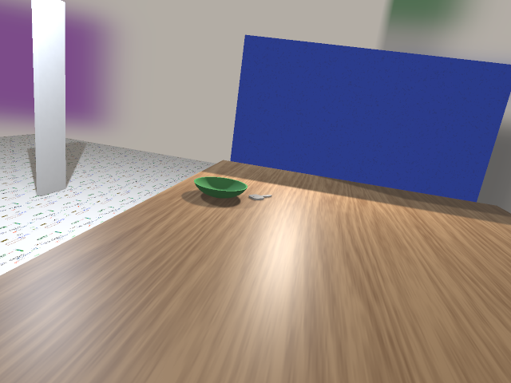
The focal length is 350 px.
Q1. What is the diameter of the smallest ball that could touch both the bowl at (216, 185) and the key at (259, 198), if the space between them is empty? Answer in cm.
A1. 1.6

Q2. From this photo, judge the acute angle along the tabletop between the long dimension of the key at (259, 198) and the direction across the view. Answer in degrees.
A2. 41

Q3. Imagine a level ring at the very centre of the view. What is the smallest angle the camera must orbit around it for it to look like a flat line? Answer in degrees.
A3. 15

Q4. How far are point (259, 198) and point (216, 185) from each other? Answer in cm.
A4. 10.1

